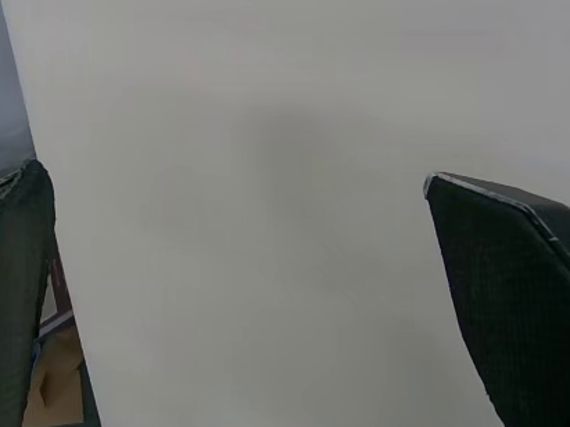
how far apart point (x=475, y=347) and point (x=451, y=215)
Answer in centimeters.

2

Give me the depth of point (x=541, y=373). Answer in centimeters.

7

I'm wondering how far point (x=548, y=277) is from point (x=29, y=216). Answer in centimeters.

7

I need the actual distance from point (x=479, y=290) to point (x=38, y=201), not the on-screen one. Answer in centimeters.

7

